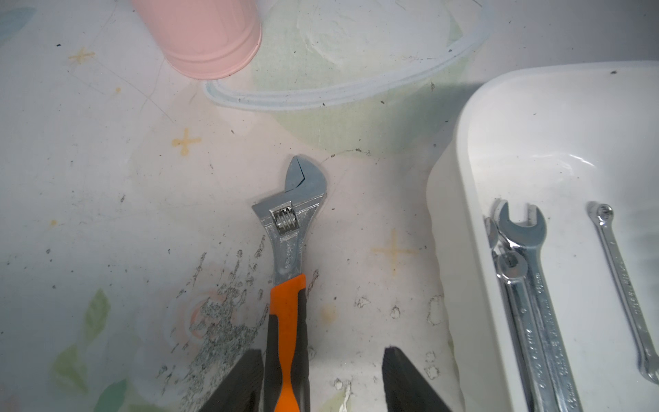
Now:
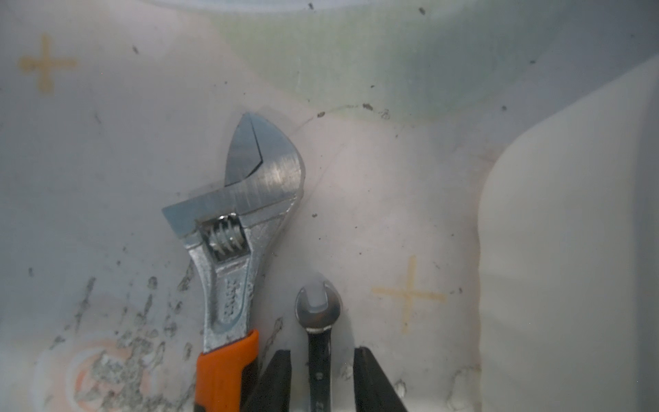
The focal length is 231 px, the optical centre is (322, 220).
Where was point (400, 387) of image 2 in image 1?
[395, 311]
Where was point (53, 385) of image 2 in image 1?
[176, 321]
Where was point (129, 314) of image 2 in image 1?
[225, 273]
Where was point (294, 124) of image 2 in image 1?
[318, 161]
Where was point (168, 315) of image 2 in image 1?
[248, 272]
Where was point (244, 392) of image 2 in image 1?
[299, 308]
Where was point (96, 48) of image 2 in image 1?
[213, 132]
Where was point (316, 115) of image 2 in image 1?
[330, 156]
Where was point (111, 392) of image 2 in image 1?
[212, 324]
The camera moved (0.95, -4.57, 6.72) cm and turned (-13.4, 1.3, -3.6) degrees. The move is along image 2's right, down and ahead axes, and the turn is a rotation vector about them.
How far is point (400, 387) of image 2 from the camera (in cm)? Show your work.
Match in image 1: (395, 311)
Lens distortion: small, but non-square pixels can throw off triangulation
Depth ≈ 10.1 cm
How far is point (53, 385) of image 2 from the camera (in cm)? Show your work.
Match in image 1: (176, 321)
Lens distortion: small, but non-square pixels can throw off triangulation
Depth ≈ 9.8 cm
